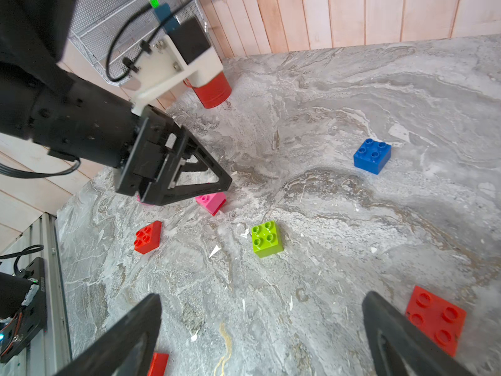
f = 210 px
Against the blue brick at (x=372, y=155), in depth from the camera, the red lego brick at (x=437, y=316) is closer.
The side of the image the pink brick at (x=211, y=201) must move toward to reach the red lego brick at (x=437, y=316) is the right.
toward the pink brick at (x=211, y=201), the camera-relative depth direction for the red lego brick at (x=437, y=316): farther
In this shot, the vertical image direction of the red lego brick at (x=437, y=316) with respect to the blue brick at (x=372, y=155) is down.
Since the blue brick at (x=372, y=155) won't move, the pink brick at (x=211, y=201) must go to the right in the image to meet it.
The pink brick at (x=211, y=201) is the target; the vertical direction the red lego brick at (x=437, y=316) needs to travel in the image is up.
